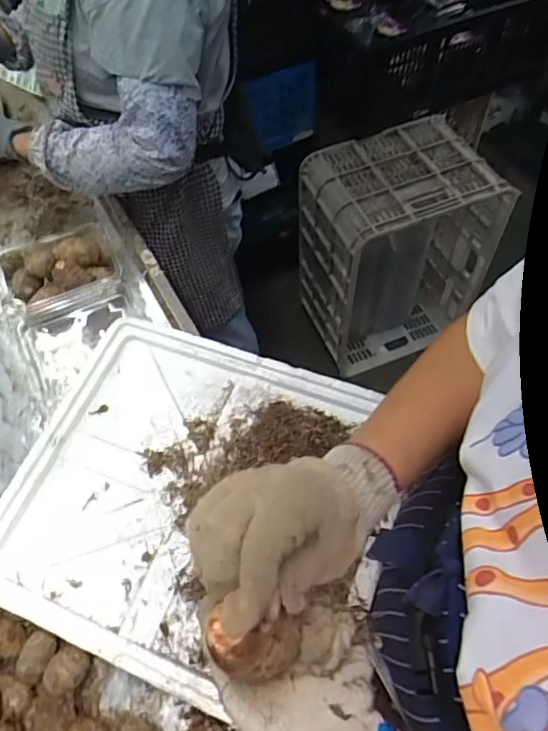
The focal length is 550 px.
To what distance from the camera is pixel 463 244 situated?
1596 mm

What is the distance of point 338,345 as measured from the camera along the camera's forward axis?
63.03 inches

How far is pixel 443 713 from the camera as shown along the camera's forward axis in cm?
38.3

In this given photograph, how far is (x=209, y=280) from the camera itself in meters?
1.139

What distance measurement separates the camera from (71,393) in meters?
0.748

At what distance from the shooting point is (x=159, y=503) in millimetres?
657

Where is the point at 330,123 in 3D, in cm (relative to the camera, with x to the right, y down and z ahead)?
(14.4, -62.2, 141.7)

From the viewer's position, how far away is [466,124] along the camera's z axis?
1.673m

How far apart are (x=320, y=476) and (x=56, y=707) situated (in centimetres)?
41.8

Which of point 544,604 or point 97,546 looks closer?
point 544,604

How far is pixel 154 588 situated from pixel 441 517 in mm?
345

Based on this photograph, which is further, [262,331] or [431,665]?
[262,331]

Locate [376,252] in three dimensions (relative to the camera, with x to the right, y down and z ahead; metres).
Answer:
(0.270, -0.298, 1.449)

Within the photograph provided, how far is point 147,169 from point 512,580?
710 mm

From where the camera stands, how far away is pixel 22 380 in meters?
0.797

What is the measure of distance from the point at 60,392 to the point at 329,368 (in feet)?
3.341

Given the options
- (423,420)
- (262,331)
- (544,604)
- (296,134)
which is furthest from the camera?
(262,331)

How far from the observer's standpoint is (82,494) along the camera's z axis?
0.673 m

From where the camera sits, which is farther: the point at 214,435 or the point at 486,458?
the point at 214,435

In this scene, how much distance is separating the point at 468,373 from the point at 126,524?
0.432 meters

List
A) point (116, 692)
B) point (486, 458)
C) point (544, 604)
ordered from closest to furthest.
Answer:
point (544, 604), point (486, 458), point (116, 692)

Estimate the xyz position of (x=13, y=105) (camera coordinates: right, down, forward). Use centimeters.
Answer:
(-56.7, -56.5, 119.9)

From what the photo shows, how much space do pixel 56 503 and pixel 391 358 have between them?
49.66 inches
